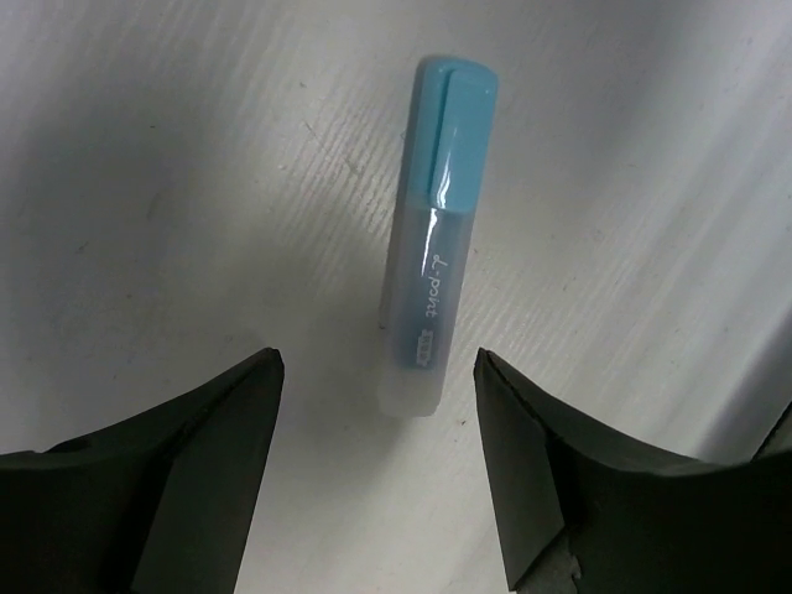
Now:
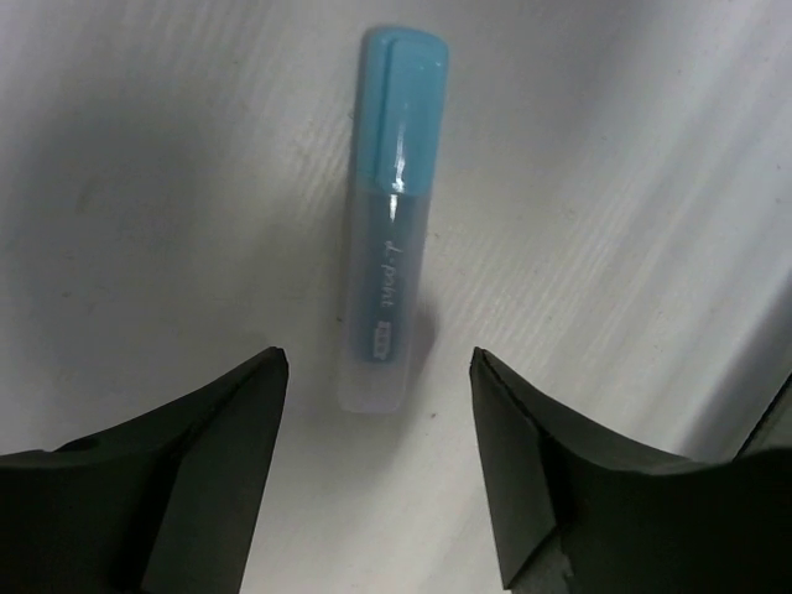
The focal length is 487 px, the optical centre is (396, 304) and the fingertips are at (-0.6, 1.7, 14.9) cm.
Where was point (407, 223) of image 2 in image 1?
[454, 238]
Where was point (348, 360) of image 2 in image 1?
[390, 366]
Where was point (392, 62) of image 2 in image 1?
[448, 90]
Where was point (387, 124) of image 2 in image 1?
[441, 146]
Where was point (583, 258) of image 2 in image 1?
[608, 276]
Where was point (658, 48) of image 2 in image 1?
[684, 84]
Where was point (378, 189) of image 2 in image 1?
[429, 206]
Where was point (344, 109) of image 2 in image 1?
[397, 130]
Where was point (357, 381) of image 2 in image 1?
[398, 387]
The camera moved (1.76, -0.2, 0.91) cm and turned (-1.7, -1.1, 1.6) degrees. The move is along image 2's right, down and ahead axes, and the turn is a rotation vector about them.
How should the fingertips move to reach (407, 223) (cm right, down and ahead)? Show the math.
In image 1: (454, 238)
Lens distortion: small
Without the rotation = (454, 238) rotated by (1.7, 1.1, -1.6) degrees = (462, 221)
Shift in x = 462 − 407 = 55 px
Pixels from centre = 462 − 396 = 66 px
Depth = (focal length × move right − pixels from centre × move ahead) ÷ shift = (487 × 1.76 − 66 × 0.91) ÷ 55 = (857.12 − 60.06) ÷ 55 = 797.06 ÷ 55 = 14.5 cm
Right of the camera = (x − centre x) × depth ÷ focal length = (407 − 396) × 14.5 ÷ 487 = 0.3 cm
Down from the camera = (y − centre y) × depth ÷ focal length = (223 − 304) × 14.5 ÷ 487 = -2.4 cm
From the fingertips = (right, down, depth) − fingertips = (0.3, -2.4, 14.5) − (-0.6, 1.7, 14.9) = (0.9, -4.1, -0.4) cm
Would closing now pinch that exact spot? no
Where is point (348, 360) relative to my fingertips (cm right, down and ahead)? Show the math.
In image 1: (390, 366)
Lens distortion: small
Without the rotation = (390, 366) rotated by (1.7, 1.1, -1.6) degrees = (401, 351)
Shift in x = 401 − 348 = 53 px
Pixels from centre = 401 − 396 = 5 px
Depth = (focal length × move right − pixels from centre × move ahead) ÷ shift = (487 × 1.76 − 5 × 0.91) ÷ 53 = (857.12 − 4.55) ÷ 53 = 852.57 ÷ 53 = 16.1 cm
Right of the camera = (x − centre x) × depth ÷ focal length = (348 − 396) × 16.1 ÷ 487 = -1.6 cm
Down from the camera = (y − centre y) × depth ÷ focal length = (360 − 304) × 16.1 ÷ 487 = 1.9 cm
From the fingertips = (right, down, depth) − fingertips = (-1.6, 1.9, 16.1) − (-0.6, 1.7, 14.9) = (-1.0, 0.2, 1.2) cm
Would closing now pinch that exact spot? maybe
